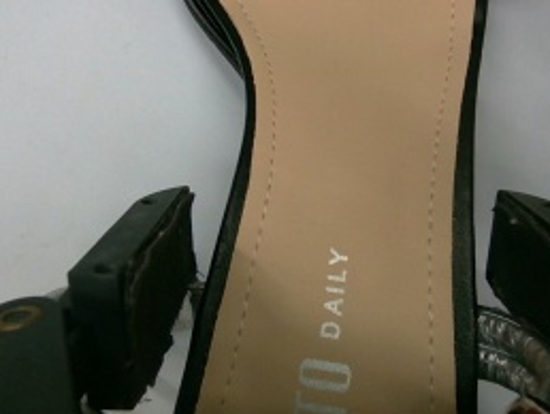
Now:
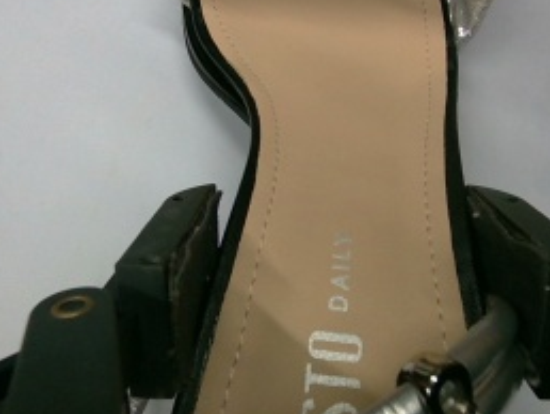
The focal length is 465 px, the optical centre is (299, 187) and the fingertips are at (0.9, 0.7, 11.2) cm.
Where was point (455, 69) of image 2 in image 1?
[483, 19]
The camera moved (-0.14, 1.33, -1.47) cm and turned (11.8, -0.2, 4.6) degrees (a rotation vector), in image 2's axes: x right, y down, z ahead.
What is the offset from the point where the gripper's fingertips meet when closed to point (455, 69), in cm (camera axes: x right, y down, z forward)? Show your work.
In image 1: (483, 19)
Lens distortion: small
With the camera's turn undone = (483, 19) rotated by (-11.8, 0.2, -4.6) degrees = (465, 108)
Shift in y = 108 − 69 = 39 px
Pixels from centre = 108 − 187 = -79 px
Depth = (focal length × move down − pixels from centre × move ahead) ÷ shift = (465 × 1.33 − (-79) × (-1.47)) ÷ 39 = (618.45 − 116.13) ÷ 39 = 502.32 ÷ 39 = 12.9 cm
Right of the camera = (x − centre x) × depth ÷ focal length = (455 − 299) × 12.9 ÷ 465 = 4.3 cm
Down from the camera = (y − centre y) × depth ÷ focal length = (69 − 187) × 12.9 ÷ 465 = -3.3 cm
Offset = (right, down, depth) − fingertips = (4.3, -3.3, 12.9) − (0.9, 0.7, 11.2) = (3.4, -4.0, 1.7) cm
Would the fingertips close on that exact spot? no
